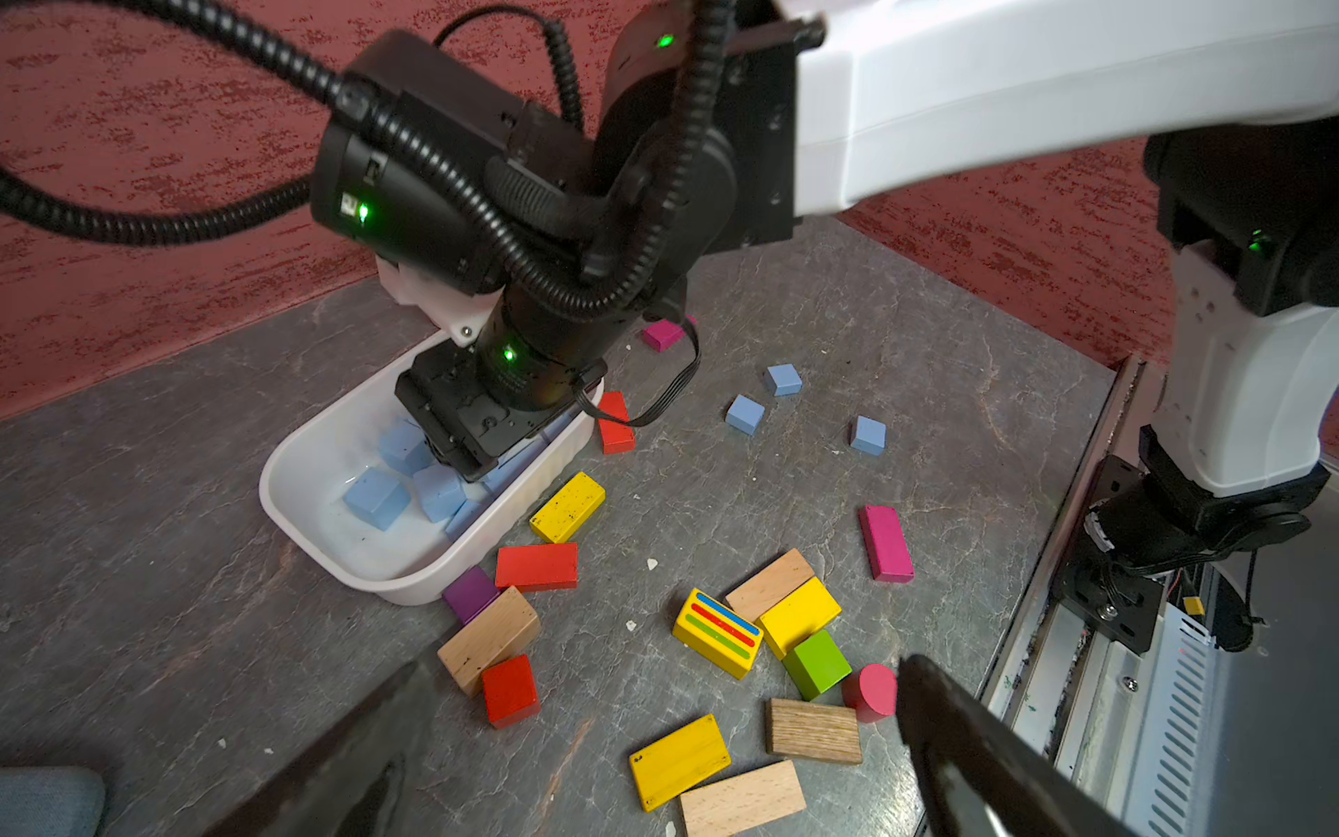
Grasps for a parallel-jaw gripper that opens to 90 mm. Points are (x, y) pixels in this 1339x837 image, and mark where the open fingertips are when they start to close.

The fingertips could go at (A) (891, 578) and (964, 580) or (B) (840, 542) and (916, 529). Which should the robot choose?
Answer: B

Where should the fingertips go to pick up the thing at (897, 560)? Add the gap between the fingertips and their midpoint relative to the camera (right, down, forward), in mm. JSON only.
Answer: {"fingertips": [[854, 550], [911, 548]], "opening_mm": 54, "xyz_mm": [189, 110, 408]}

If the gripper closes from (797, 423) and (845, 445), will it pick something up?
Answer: No

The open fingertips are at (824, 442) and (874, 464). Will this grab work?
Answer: No

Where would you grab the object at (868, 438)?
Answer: [[841, 428], [890, 448]]

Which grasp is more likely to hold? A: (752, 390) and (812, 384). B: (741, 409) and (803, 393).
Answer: A

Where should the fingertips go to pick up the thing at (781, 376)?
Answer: [[752, 386], [808, 378]]

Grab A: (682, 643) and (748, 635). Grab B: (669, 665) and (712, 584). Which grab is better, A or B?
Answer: B

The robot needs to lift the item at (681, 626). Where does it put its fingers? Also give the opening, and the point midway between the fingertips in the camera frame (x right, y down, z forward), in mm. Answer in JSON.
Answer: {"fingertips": [[667, 604], [764, 677]], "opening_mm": 83, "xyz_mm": [37, 156, 346]}

